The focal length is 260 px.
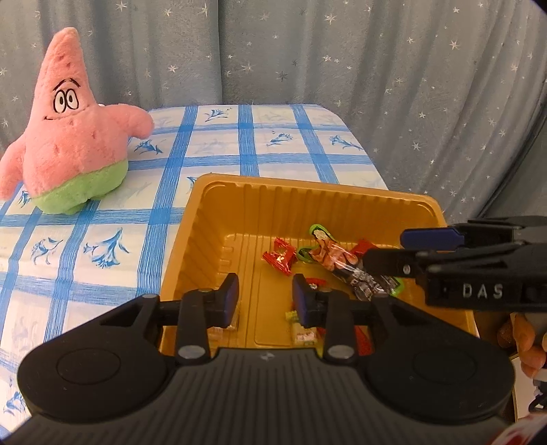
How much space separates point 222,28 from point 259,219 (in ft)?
1.531

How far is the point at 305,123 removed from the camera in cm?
48.7

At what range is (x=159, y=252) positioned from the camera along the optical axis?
0.271 m

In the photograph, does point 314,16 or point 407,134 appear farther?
point 407,134

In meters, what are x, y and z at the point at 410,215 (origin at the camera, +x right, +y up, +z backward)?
(0.165, 0.001, -0.261)

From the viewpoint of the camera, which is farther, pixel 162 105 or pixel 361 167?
pixel 162 105

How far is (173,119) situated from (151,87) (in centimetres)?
14.2

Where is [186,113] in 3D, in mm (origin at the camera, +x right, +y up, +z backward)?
(-170, 220, -494)

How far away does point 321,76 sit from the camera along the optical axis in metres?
0.540

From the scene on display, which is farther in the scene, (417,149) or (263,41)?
(417,149)

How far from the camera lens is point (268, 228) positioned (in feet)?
0.927

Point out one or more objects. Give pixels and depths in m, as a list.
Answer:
- pink star-shaped plush toy (72, 137): 0.220 m

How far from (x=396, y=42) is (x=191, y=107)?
0.553 metres

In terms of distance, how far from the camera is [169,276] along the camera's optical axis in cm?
18.4

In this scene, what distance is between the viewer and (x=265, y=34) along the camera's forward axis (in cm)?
48.0

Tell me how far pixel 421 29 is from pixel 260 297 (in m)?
0.738

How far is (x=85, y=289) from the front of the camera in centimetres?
22.7

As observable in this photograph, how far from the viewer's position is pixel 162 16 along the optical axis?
1.155 feet
